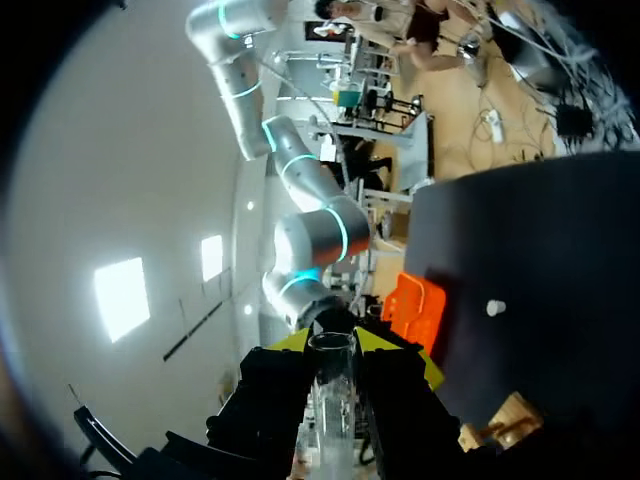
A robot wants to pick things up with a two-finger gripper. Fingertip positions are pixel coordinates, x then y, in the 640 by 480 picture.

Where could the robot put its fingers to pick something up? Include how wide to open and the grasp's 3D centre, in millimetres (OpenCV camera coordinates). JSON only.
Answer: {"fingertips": [[499, 293], [499, 322]], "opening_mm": 43, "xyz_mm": [249, 84, 232]}

